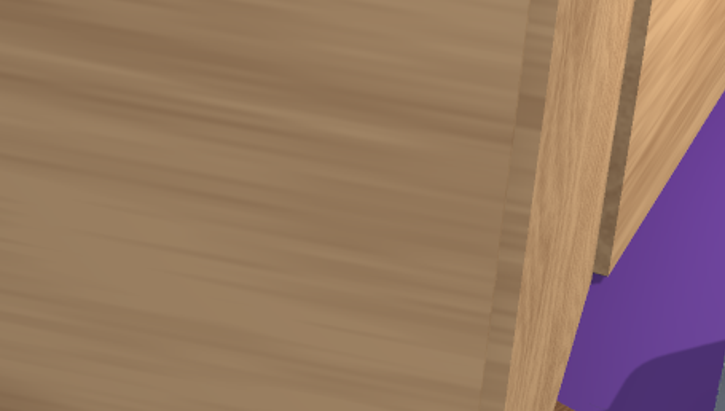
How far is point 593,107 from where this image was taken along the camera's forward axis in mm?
668

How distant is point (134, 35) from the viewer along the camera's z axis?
51.5 cm

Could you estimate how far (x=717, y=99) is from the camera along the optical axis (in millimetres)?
1002

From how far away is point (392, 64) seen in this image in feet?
1.64

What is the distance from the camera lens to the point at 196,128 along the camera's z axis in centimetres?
52.4

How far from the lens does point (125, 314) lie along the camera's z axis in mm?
560
